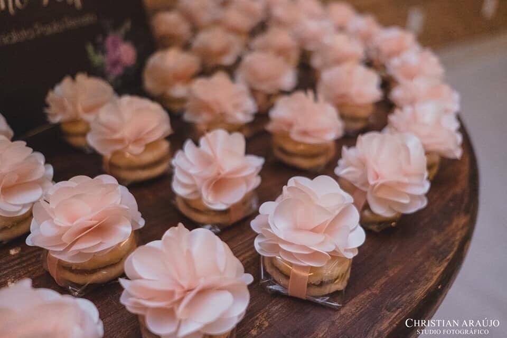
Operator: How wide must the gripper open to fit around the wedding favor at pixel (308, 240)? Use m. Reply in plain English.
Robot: From the image, the width of the wedding favor at pixel (308, 240) is estimated at 0.059 meters.
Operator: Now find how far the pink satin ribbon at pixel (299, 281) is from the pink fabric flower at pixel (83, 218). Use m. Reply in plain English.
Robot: In the real scene, the pink fabric flower at pixel (83, 218) and the pink satin ribbon at pixel (299, 281) are separated by 0.124 meters, point to point.
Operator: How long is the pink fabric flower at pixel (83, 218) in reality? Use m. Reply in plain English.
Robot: Physically, the pink fabric flower at pixel (83, 218) is about 0.063 meters in length.
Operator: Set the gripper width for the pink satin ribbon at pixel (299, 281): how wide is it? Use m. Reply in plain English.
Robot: The pink satin ribbon at pixel (299, 281) is approximately 0.010 meters in width.
